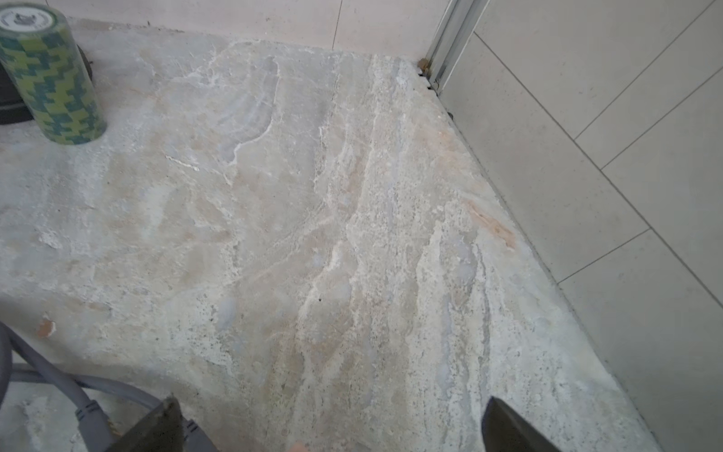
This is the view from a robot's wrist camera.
The estimated depth of the point at [153, 400] from the camera is 13 centimetres.
The camera depth at the point at [391, 164] is 30 centimetres.
The distance between the lens and the point at [7, 317] is 13 centimetres.
In this image, the depth of the point at [106, 20] is roughly 31 centimetres.
The vector from the point at [153, 400] to the point at [7, 317] has a length of 9 centimetres.
Checking the point at [95, 173] against the point at [600, 368], the one with less depth is the point at [95, 173].
